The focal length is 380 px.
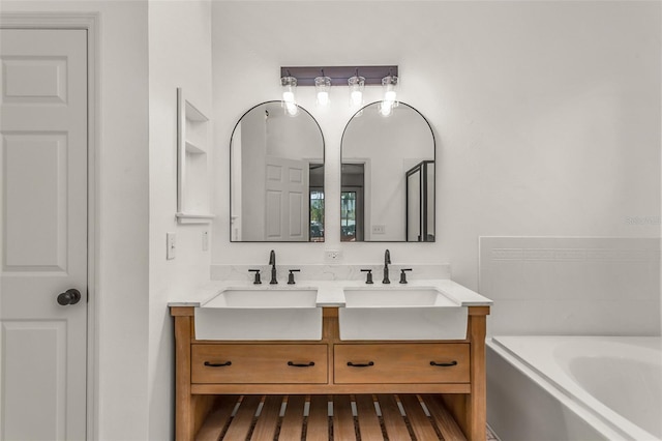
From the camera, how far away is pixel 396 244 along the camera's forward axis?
230 centimetres

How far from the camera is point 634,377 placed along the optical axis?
6.34 ft

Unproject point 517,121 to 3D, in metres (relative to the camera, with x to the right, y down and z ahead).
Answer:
(1.13, -0.60, 2.28)

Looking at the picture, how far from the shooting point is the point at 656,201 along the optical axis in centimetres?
222

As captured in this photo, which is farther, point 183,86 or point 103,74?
point 183,86

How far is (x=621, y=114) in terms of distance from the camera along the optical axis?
7.36 feet

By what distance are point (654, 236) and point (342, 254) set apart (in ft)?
6.00

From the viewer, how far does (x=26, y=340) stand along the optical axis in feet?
4.81

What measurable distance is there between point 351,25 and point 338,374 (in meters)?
1.99

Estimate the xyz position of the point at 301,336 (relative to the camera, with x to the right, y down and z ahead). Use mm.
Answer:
(-132, 522, 1687)

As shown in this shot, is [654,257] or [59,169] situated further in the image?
[654,257]

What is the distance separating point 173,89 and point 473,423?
2.02m

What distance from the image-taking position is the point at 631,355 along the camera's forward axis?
2.00 metres

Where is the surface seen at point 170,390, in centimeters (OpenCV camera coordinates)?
(-71, 75, 167)

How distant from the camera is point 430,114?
2.30 metres

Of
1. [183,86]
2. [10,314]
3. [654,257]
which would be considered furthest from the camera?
[654,257]

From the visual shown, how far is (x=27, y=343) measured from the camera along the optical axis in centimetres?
147

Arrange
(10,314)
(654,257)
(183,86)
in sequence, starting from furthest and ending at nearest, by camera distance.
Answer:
1. (654,257)
2. (183,86)
3. (10,314)

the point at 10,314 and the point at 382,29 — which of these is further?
the point at 382,29

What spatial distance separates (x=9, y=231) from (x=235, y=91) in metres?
1.36

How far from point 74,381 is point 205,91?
1.58 meters

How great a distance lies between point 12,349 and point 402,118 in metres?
2.18

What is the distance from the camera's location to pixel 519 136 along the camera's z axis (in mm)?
2279
